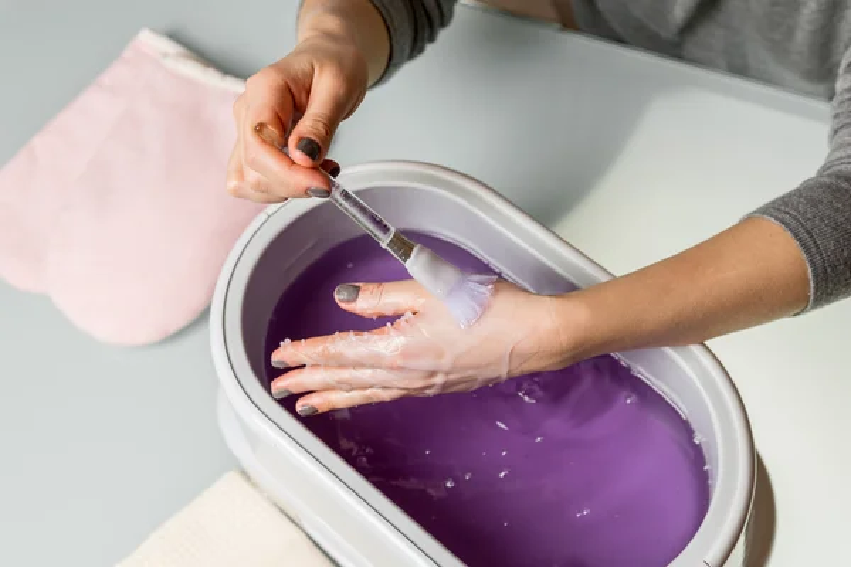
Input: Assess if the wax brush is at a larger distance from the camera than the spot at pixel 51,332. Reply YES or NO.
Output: NO.
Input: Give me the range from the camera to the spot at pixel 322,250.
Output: 79.9cm.
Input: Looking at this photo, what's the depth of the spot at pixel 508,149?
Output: 92.1cm.
